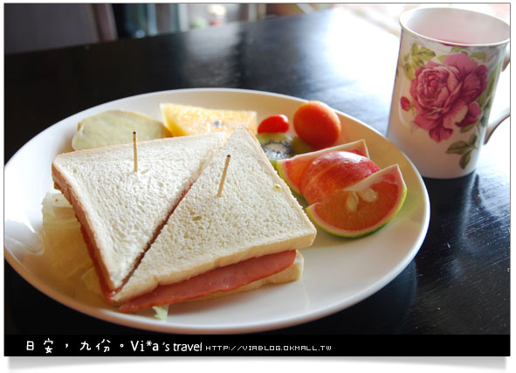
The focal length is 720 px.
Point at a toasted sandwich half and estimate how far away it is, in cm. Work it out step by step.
Location: (223, 234)
Edges: (124, 311), (285, 183)
Size in pixels = √((285 − 124)² + (311 − 183)²) = 206 px
True size ≈ 11.5 cm
Distance from the camera = focal length × true size ÷ size in pixels = 720 × 11.5 ÷ 206 = 40.2 cm
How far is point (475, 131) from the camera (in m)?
0.472
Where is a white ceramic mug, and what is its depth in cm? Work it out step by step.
Location: (446, 88)
Edges: (434, 177), (458, 10)
Size in pixels = √((458 − 434)² + (177 − 10)²) = 169 px
True size ≈ 11.1 cm
Distance from the camera = focal length × true size ÷ size in pixels = 720 × 11.1 ÷ 169 = 47.3 cm
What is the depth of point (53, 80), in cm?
60.4
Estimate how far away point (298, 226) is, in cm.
41.1
